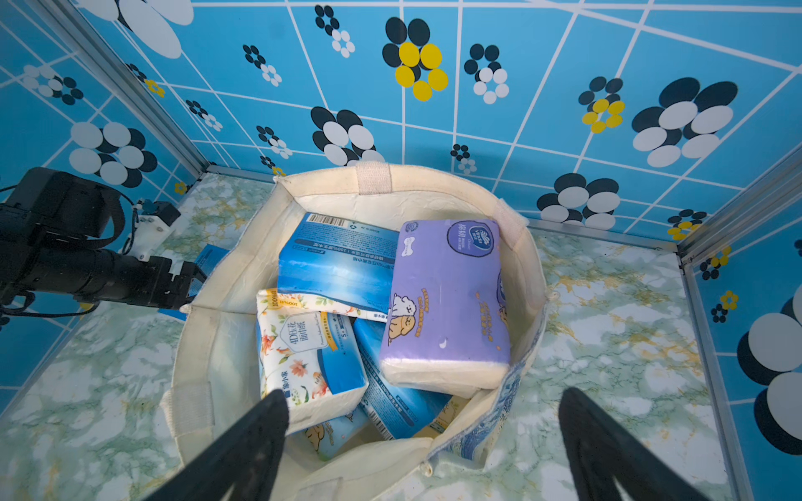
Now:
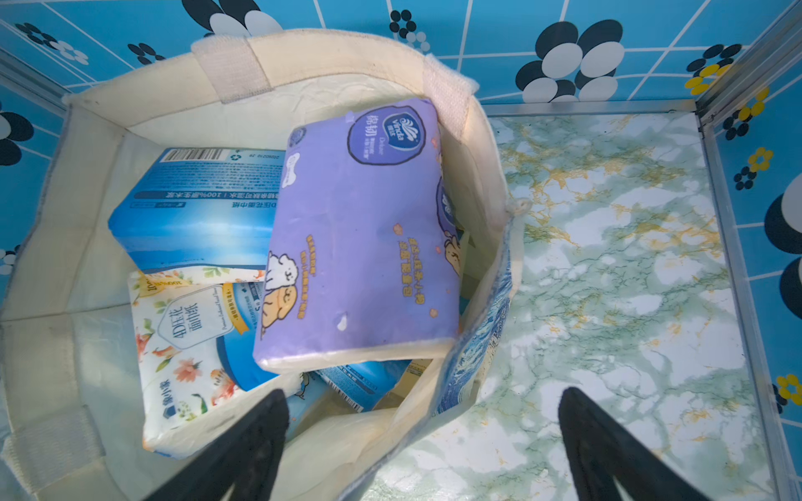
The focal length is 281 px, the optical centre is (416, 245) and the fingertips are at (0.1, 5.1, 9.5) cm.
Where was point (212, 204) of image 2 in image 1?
[341, 255]
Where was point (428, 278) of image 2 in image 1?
[494, 327]
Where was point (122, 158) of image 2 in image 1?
[284, 214]
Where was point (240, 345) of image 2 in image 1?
[332, 359]
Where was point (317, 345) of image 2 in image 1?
[425, 354]
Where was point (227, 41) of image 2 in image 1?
[378, 164]
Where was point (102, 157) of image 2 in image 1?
[277, 212]
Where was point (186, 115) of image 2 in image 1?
[333, 196]
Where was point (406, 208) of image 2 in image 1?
[482, 284]
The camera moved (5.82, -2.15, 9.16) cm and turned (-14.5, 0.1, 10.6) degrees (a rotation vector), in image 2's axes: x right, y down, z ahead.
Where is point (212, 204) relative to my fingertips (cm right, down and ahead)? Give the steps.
In image 1: (341, 255)
Lens distortion: small
Without the rotation = (341, 255) rotated by (14.5, -0.1, -10.6) degrees = (336, 197)
Disparity in x = 336 - 212 = 124 px
Pixels from centre = 336 - 416 = -80 px
Depth = (focal length × move right - pixels from centre × move ahead) / disparity = (281 × 5.82 - (-80) × 9.16) / 124 = (1635.42 - (-732.8)) / 124 = 2368.22 / 124 = 19.1 cm
Right of the camera ≈ -14.0 cm
Down from the camera ≈ -2.6 cm
Offset = (right, down, depth) - fingertips = (-14.0, -2.6, 19.1) - (0.1, 5.1, 9.5) = (-14.1, -7.7, 9.6) cm
Between the fingers? no
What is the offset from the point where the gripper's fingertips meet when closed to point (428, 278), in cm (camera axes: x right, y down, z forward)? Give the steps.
In image 1: (494, 327)
Lens distortion: small
Without the rotation = (494, 327) rotated by (14.5, -0.1, -10.6) degrees = (498, 239)
Disparity in x = 498 - 428 = 70 px
Pixels from centre = 498 - 416 = 82 px
Depth = (focal length × move right - pixels from centre × move ahead) / disparity = (281 × 5.82 - 82 × 9.16) / 70 = (1635.42 - 751.12) / 70 = 884.3 / 70 = 12.6 cm
Right of the camera = (x - centre x) × depth / focal length = (428 - 416) × 12.6 / 281 = 0.5 cm
Down from the camera = (y - centre y) × depth / focal length = (278 - 245) × 12.6 / 281 = 1.5 cm
Offset = (right, down, depth) - fingertips = (0.5, 1.5, 12.6) - (0.1, 5.1, 9.5) = (0.4, -3.6, 3.1) cm
Between the fingers? no
